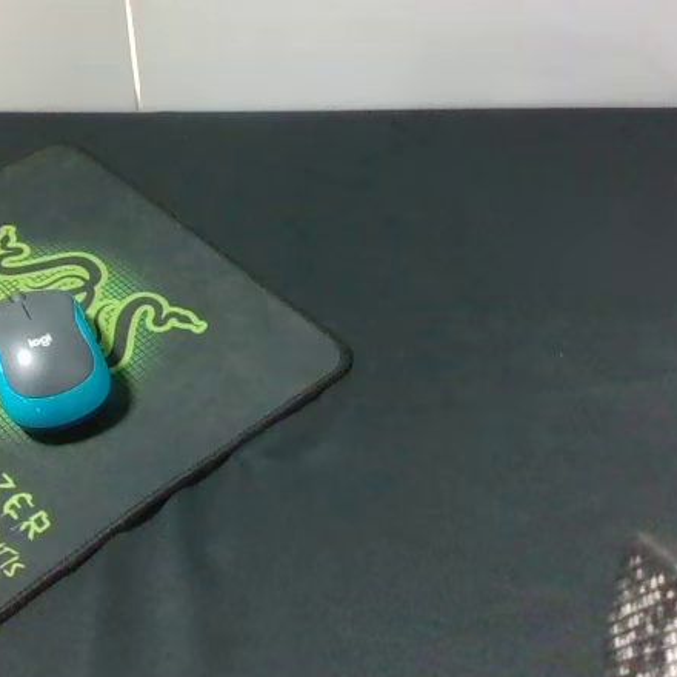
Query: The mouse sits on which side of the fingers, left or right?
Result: left
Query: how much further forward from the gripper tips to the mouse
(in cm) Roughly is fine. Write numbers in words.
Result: thirty-three centimetres
